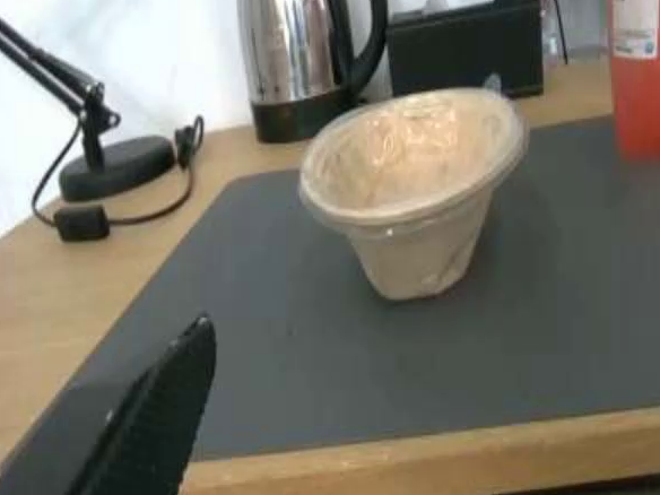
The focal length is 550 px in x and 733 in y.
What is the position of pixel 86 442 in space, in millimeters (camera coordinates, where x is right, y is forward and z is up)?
(-36, 87, -22)

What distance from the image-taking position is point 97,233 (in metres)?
0.640

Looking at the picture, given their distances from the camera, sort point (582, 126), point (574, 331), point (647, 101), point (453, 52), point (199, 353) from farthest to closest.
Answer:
point (453, 52) > point (582, 126) > point (647, 101) > point (574, 331) > point (199, 353)

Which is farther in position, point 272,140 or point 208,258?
point 272,140

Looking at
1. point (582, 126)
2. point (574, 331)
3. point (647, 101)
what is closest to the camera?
point (574, 331)

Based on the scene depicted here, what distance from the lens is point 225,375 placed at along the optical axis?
1.142 feet

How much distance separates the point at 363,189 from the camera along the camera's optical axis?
427mm

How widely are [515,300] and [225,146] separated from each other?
608mm

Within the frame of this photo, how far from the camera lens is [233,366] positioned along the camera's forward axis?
355mm

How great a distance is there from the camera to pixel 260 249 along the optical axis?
49.3cm

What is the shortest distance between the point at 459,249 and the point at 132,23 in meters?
0.773

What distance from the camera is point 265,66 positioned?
2.534 ft

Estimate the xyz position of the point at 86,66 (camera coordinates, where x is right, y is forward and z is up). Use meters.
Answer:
(-0.409, 0.986, 0.230)

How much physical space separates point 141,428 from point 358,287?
12.12 inches

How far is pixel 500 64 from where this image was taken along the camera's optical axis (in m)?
0.730

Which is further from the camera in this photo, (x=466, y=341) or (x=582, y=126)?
(x=582, y=126)

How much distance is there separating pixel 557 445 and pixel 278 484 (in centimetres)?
13.8

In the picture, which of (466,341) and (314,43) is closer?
(466,341)

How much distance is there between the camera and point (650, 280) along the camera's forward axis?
1.042ft

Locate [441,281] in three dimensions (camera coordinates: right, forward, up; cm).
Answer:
(7.5, 36.1, -1.7)

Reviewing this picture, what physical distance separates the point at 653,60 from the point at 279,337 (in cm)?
34.5

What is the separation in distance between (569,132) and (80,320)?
1.585ft

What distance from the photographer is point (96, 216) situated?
25.07 inches
